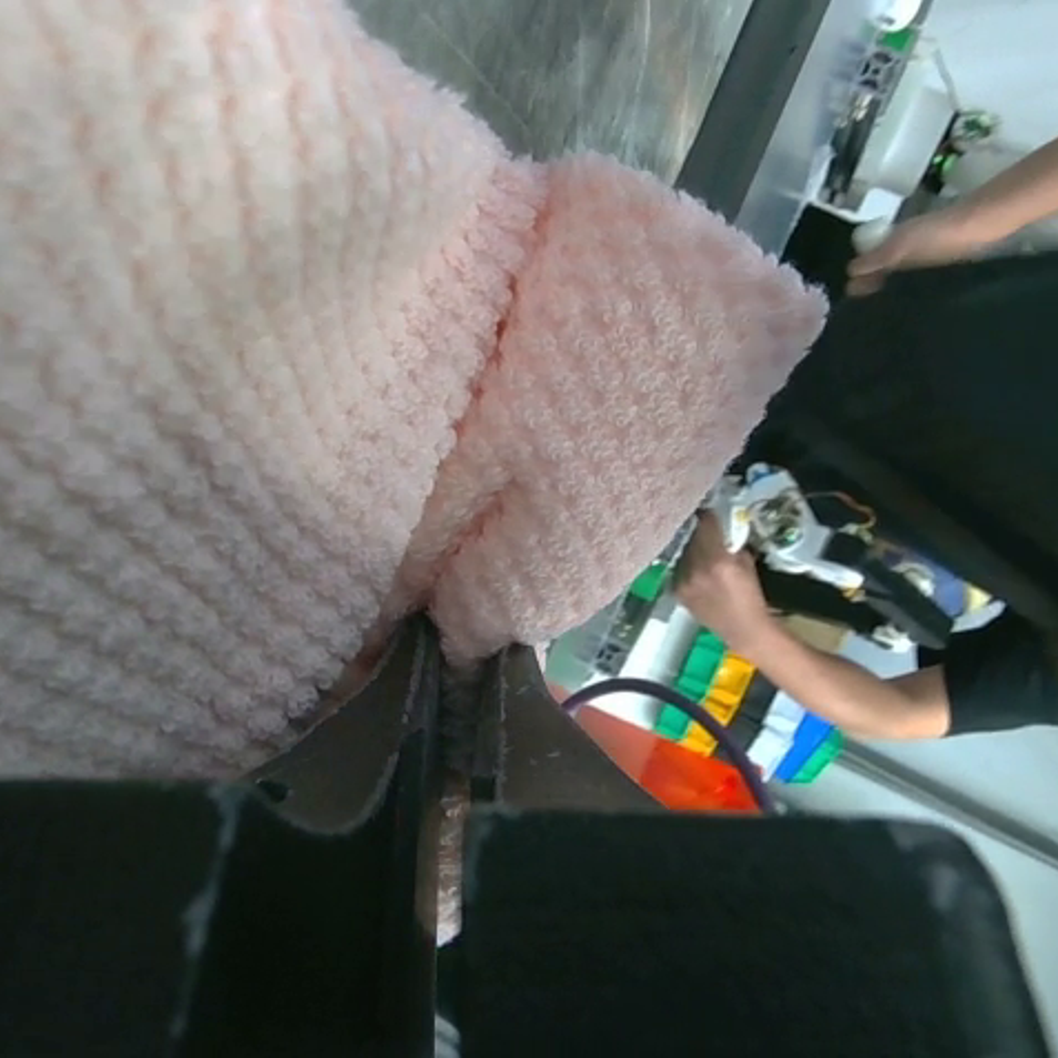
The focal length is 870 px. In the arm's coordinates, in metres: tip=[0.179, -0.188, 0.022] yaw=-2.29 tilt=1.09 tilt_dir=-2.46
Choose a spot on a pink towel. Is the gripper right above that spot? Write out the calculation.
Pink towel: at (216, 364)
Where the gripper would land: (422, 608)
Error right in the picture ≈ -0.016 m
Error up in the picture ≈ 0.074 m
Picture right, in the arm's axes = (cos(yaw), sin(yaw)) = (cos(-2.29), sin(-2.29)) = (-0.659, -0.752)
Picture up, in the arm's axes = (-sin(yaw), cos(yaw)) = (0.752, -0.659)
Move = error right * picture right + error up * picture up = -0.016 * (-0.659, -0.752) + 0.074 * (0.752, -0.659) = (0.066, -0.037) m
New position = tip + move = (0.179, -0.188) + (0.066, -0.037) = (0.245, -0.225) m
Length of the move = sqrt(0.066^2 + (-0.037)^2) = 0.076 m
Lined up (within 0.02 m)? 0.076 >= 0.02, so no
